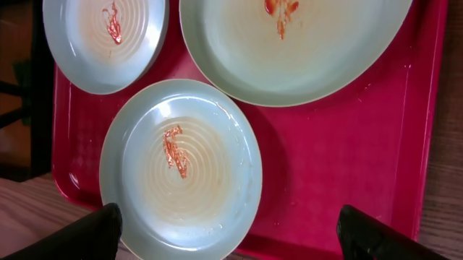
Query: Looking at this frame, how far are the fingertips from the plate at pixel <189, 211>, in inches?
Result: 6.3 inches.
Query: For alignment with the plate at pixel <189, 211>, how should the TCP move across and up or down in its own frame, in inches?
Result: Left by 1.7 inches; down by 4.2 inches.
